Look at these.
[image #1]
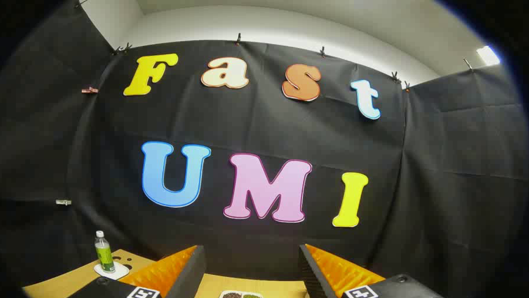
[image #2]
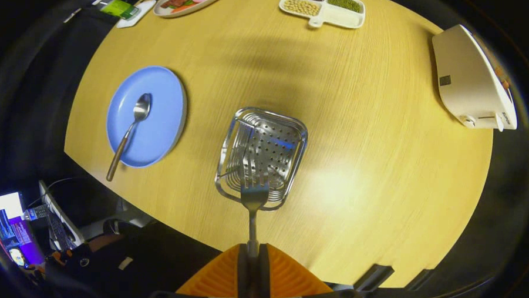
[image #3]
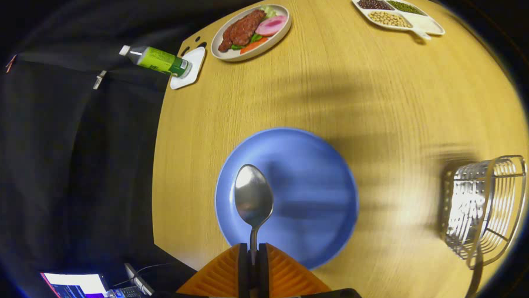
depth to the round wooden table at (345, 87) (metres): 0.24
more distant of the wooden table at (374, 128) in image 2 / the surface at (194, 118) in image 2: surface at (194, 118) in image 2
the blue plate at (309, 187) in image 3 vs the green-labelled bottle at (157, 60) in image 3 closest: blue plate
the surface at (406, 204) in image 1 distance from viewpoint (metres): 0.84
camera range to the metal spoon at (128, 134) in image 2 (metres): 0.30
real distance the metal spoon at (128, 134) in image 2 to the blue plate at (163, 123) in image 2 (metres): 0.08
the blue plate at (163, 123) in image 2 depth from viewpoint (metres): 0.30
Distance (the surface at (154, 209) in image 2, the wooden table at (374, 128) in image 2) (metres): 0.42
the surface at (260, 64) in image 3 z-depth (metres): 0.33
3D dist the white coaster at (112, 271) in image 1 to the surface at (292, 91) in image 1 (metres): 1.21
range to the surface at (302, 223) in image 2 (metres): 0.27
